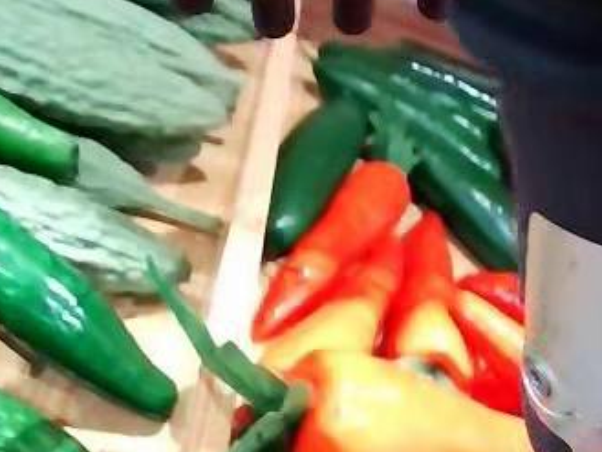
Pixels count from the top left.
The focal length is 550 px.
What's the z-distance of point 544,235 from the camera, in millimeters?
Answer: 68 millimeters
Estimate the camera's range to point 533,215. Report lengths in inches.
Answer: 3 inches
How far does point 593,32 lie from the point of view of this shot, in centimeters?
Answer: 5 centimeters
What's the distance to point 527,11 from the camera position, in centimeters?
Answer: 6 centimeters
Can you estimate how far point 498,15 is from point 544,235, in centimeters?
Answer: 3 centimeters
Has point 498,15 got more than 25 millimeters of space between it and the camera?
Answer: Yes
